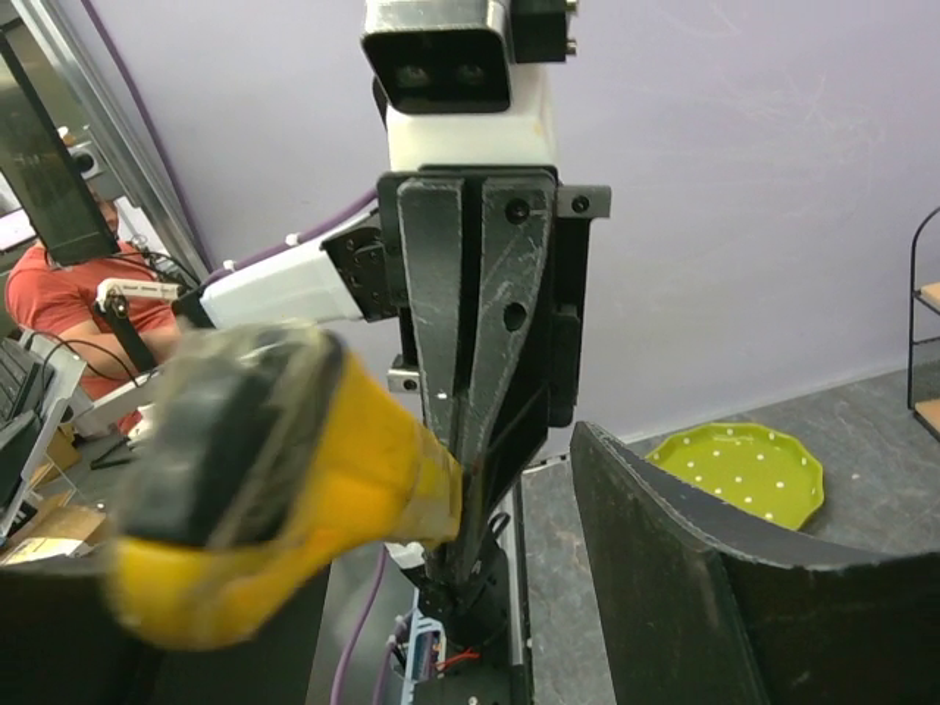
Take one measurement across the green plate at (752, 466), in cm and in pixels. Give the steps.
Real size ≈ 17.4 cm
Edges: (685, 432), (822, 501)
Size in pixels = √((822 - 685)² + (501 - 432)²) = 153 px
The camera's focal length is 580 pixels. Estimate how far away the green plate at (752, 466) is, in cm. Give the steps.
Depth = focal length × real size / size in pixels = 580 × 17.4 / 153 = 66.0 cm
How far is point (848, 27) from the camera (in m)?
0.61
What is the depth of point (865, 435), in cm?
65.5
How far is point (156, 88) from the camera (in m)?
0.66
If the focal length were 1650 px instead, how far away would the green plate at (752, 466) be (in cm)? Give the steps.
Depth = focal length × real size / size in pixels = 1650 × 17.4 / 153 = 187.6 cm
